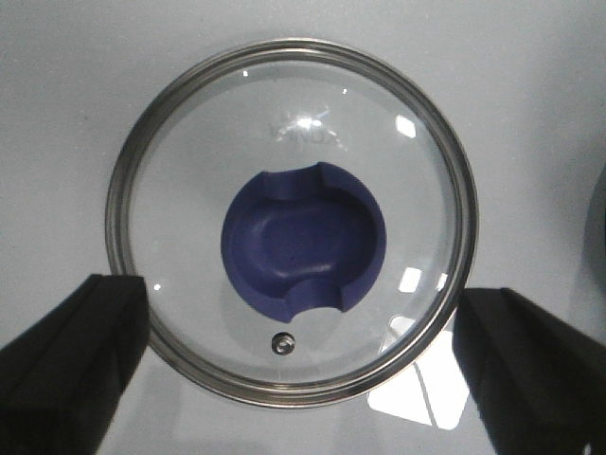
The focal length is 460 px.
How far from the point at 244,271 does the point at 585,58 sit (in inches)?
7.89

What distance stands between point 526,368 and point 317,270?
0.347 ft

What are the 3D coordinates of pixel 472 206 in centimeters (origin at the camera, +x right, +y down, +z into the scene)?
(8.2, 0.0, 22.7)

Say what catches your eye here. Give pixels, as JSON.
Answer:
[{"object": "glass lid", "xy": [291, 223]}]

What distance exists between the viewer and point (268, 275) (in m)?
0.178

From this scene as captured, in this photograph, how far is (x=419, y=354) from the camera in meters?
0.233

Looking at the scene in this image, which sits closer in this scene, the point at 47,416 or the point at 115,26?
the point at 47,416

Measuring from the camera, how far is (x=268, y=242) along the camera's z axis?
17.9 cm

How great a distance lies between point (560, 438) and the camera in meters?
0.070

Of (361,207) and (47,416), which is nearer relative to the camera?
(47,416)

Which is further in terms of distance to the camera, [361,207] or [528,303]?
[361,207]

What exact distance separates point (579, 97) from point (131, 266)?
236mm

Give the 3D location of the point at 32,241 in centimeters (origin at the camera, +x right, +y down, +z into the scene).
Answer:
(-12.9, 1.7, 22.3)

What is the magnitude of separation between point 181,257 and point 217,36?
0.354 feet

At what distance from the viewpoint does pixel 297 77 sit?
22.6 centimetres

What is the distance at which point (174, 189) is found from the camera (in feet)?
0.740

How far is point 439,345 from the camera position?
0.785 ft

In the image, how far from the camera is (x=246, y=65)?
22.4 cm
